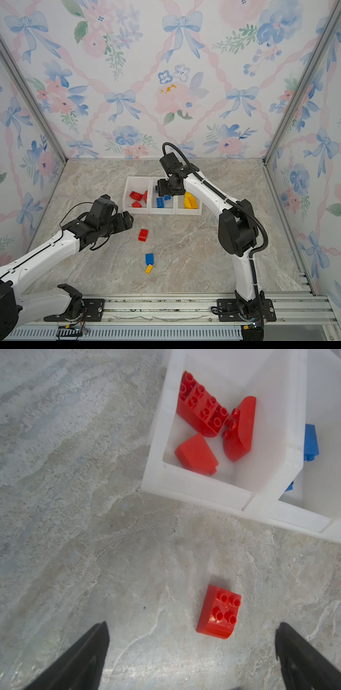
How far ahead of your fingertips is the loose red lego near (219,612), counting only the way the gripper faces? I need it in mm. 72 millimeters
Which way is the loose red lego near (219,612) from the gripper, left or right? right
